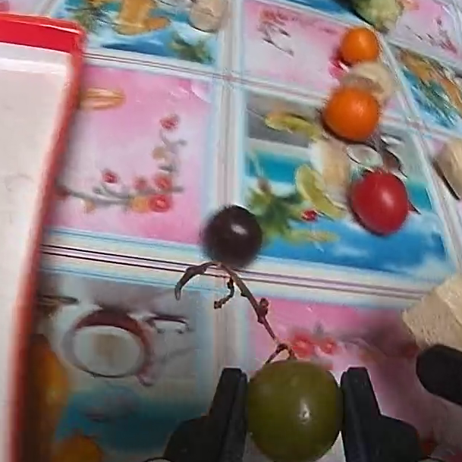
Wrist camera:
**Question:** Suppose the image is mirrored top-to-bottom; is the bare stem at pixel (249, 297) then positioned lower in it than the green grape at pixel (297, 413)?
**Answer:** yes

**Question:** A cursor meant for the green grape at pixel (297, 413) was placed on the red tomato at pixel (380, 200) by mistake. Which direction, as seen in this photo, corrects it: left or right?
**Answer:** left

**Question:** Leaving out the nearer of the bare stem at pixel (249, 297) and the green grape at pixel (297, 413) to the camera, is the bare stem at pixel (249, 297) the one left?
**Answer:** yes

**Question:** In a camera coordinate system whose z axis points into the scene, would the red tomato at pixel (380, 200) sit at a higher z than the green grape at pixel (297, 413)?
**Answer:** yes

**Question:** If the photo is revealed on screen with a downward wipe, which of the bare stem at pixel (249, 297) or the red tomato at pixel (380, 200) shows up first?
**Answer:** the red tomato

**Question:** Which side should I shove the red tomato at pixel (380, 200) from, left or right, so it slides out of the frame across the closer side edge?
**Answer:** left

